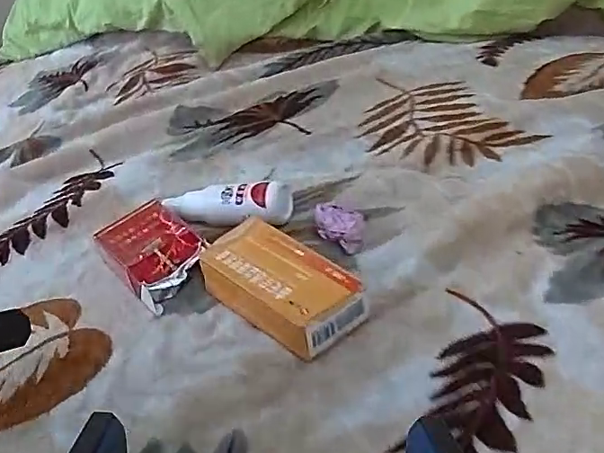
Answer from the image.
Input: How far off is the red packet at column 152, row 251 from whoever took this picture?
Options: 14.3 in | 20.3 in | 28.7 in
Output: 14.3 in
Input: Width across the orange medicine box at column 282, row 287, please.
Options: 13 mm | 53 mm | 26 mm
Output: 53 mm
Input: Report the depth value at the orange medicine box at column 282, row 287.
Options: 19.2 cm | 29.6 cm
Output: 29.6 cm
